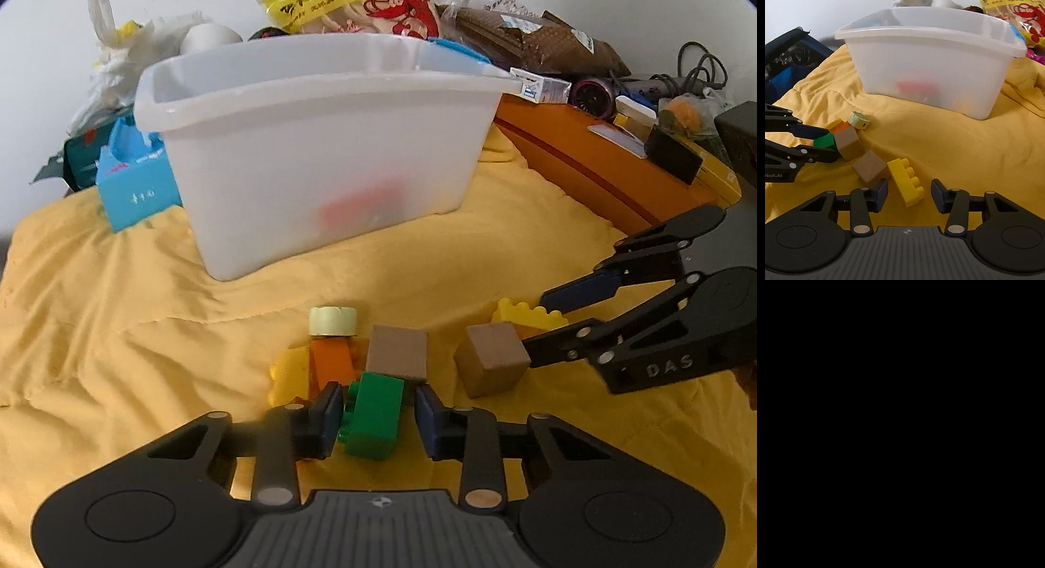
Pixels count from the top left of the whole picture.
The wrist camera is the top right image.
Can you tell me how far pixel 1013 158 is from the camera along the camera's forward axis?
180 millimetres

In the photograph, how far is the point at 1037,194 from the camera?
0.14m

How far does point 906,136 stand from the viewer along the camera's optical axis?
219 millimetres

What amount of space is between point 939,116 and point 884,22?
0.816ft

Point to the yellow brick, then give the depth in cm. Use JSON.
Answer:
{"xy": [907, 181], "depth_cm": 15.5}

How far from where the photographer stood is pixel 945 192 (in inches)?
3.85

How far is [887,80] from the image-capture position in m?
0.25

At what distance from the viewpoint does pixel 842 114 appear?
256 mm

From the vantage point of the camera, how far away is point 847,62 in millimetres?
386

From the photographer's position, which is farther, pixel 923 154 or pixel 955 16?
pixel 955 16

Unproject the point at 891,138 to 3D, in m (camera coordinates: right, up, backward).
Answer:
(-0.018, 0.002, -0.219)

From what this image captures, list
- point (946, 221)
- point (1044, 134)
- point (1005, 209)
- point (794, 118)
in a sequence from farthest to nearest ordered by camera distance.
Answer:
point (1044, 134), point (794, 118), point (946, 221), point (1005, 209)

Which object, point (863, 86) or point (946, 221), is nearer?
point (946, 221)

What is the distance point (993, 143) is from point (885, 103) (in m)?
0.18

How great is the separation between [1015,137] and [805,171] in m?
0.31

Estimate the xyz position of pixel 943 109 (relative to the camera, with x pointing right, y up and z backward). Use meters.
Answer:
(0.061, 0.048, -0.249)

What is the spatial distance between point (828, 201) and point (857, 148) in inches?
4.90

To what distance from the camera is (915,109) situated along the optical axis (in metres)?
0.25
